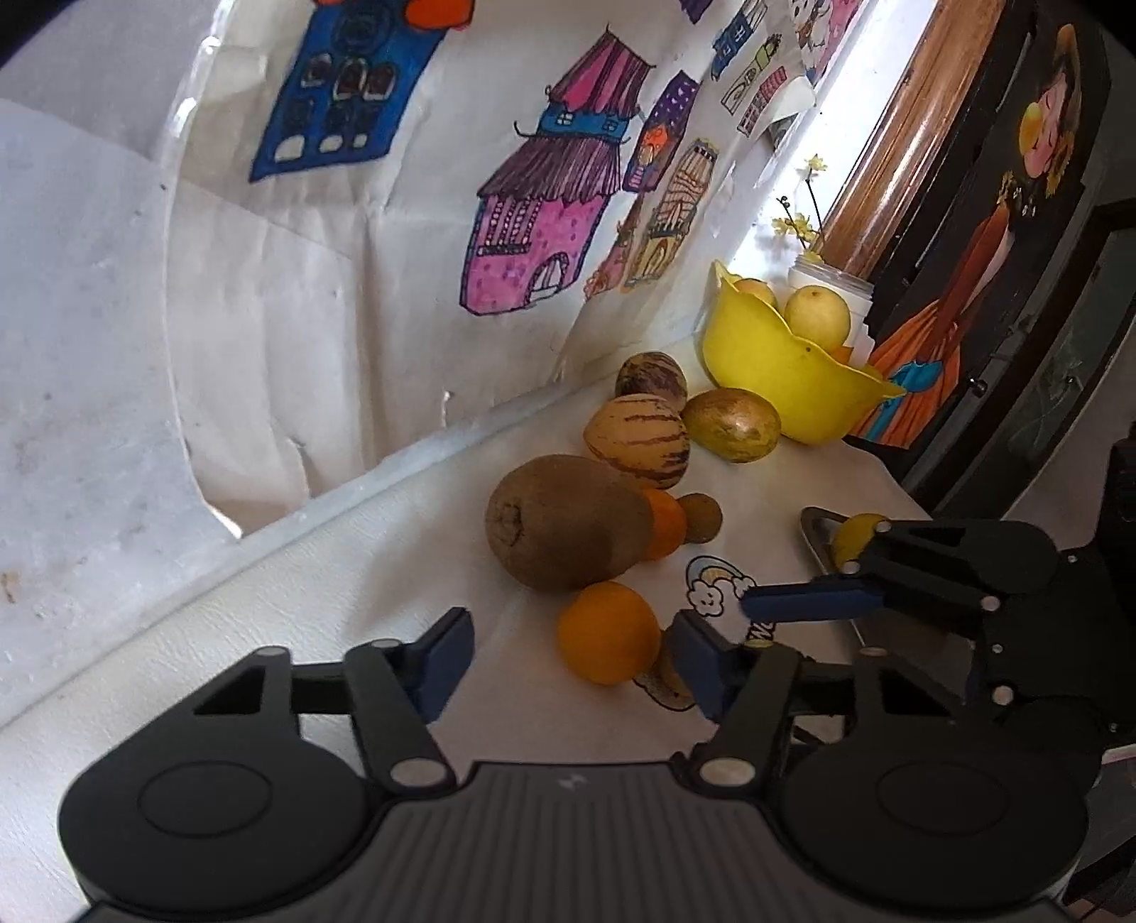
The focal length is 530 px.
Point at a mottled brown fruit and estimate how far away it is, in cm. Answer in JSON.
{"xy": [566, 520], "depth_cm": 16.9}
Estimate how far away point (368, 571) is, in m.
0.17
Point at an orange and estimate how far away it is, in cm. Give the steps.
Location: (609, 636)
Endpoints: (563, 659), (651, 609)
Span in the image = √((651 − 563)² + (659 − 609)²) = 101 px
True span ≈ 3.4 cm
Depth = focal length × true span / span in the image = 530 × 3.4 / 101 = 17.8 cm
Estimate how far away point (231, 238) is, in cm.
7.9
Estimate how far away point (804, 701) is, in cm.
8.9
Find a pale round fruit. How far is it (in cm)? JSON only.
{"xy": [818, 315], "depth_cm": 35.8}
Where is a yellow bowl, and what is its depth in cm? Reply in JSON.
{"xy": [751, 351], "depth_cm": 42.0}
